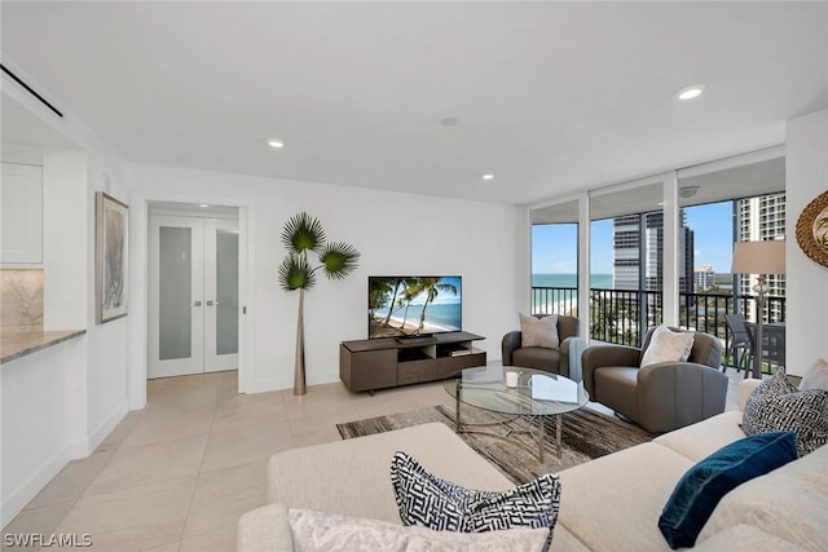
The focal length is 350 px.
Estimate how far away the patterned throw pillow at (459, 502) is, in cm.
80.1
